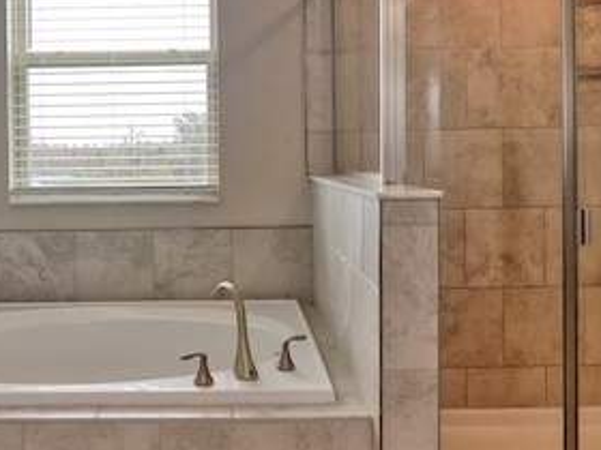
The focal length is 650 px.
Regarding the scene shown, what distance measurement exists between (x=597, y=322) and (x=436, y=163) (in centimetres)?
82

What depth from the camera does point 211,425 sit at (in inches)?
59.9

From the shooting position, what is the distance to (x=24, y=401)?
1531 millimetres

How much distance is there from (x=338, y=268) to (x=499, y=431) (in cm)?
108

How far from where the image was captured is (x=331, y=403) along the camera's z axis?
5.27ft

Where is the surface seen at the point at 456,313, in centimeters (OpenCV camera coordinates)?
(60, 35, 267)

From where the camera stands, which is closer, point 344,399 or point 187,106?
point 344,399

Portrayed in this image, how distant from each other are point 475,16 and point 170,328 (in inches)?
65.7

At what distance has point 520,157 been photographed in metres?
2.58

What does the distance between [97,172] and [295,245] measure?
87 cm

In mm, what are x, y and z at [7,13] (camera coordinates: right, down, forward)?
(-1203, -867, 2521)

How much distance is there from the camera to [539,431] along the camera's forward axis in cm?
268

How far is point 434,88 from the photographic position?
2.54 meters

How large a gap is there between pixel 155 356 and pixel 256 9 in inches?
56.7

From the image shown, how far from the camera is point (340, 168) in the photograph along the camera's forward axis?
2587 millimetres

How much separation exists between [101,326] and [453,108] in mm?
1591

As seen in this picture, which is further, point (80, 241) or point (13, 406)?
point (80, 241)

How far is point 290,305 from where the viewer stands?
258 centimetres

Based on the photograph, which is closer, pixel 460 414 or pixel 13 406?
pixel 13 406

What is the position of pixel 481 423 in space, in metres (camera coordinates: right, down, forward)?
(0.70, 0.78, 2.70)

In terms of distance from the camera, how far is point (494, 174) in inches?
102
